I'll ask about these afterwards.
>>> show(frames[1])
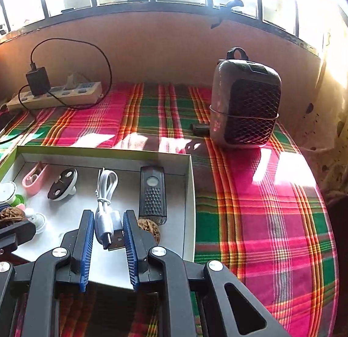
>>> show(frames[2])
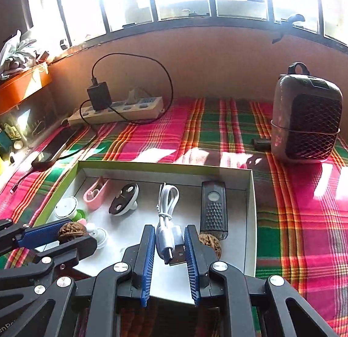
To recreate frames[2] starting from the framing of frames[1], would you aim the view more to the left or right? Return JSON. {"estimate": "left"}
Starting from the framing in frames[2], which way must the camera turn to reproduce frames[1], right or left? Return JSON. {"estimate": "right"}
